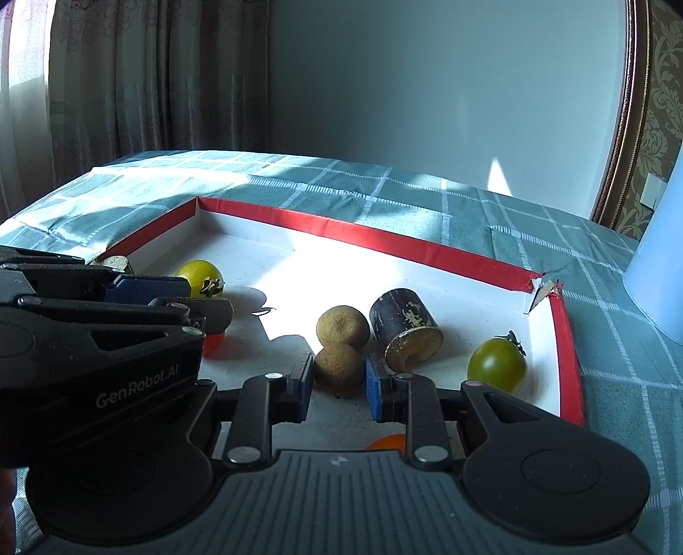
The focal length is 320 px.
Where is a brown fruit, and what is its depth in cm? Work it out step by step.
Position in the image: (342, 324)
Edges: (317, 324), (370, 329)
Span in pixels = √((370 − 317)² + (329 − 324)²) = 53 px
Physical span ≈ 2.9 cm
Distance = focal length × physical span ÷ span in pixels = 320 × 2.9 ÷ 53 = 17.5 cm
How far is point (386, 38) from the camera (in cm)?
78.3
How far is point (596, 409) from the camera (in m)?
0.145
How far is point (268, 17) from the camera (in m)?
0.901
